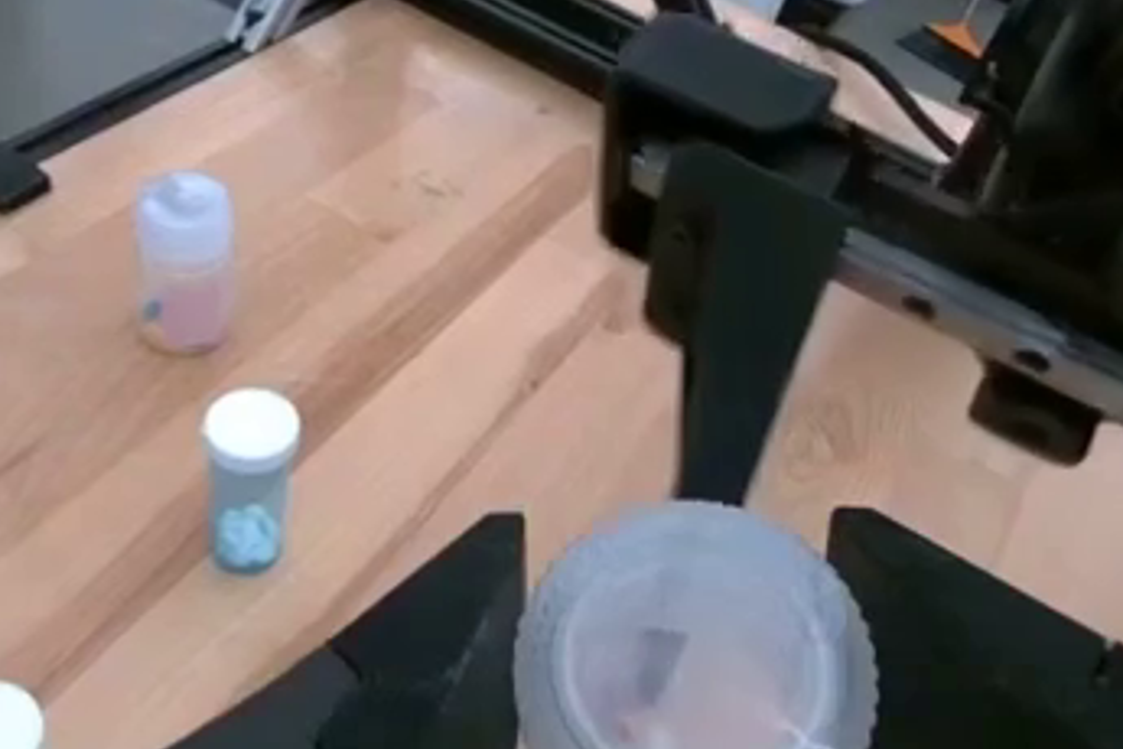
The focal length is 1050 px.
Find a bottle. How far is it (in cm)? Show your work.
Location: (187, 203)
Endpoints: (185, 174), (185, 353)
Apparent size = 353 − 174 = 179 px
True size ≈ 6.5 cm
Depth = focal length × true size ÷ apparent size = 1050 × 6.5 ÷ 179 = 38.1 cm
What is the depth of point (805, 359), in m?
0.470
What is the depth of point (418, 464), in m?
0.380
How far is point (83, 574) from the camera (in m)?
0.319
